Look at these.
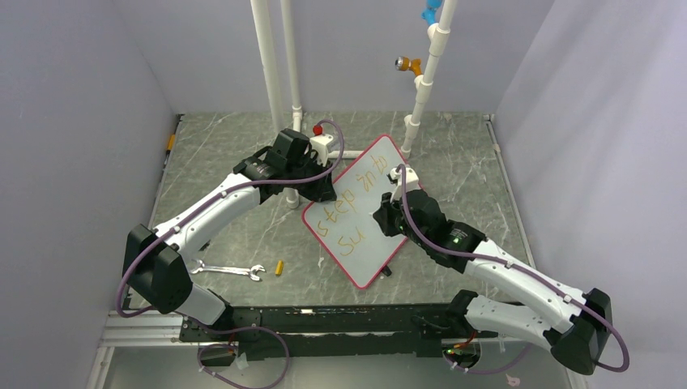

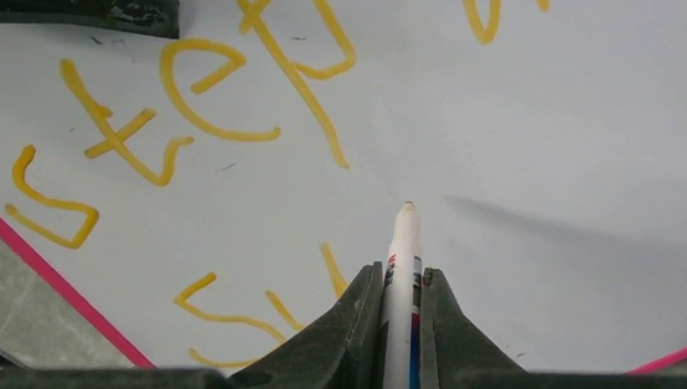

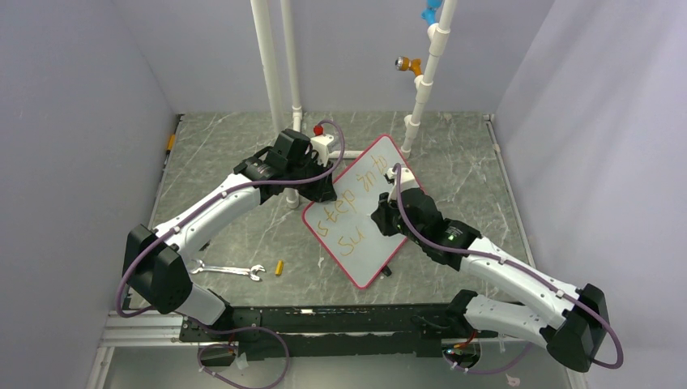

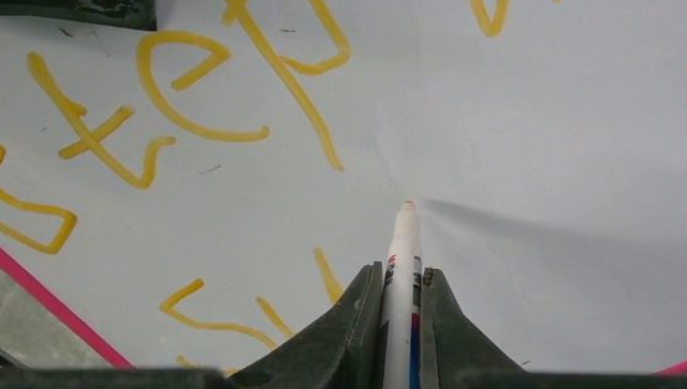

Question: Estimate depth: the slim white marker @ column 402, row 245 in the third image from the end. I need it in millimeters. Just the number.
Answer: 150

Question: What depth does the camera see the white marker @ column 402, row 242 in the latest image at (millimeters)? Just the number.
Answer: 153

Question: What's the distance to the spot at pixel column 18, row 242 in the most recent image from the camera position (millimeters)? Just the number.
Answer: 209

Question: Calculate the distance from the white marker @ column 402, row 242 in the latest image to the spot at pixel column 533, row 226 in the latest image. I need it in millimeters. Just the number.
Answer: 73

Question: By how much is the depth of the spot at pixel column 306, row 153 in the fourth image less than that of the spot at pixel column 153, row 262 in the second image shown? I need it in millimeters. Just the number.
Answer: 37

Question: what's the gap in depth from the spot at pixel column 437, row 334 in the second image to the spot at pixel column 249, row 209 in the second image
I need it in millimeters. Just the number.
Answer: 125

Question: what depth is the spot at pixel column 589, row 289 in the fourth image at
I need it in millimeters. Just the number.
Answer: 214

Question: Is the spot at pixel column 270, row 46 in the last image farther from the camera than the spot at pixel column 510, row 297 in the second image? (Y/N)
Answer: N

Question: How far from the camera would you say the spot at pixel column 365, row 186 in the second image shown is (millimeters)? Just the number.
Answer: 208

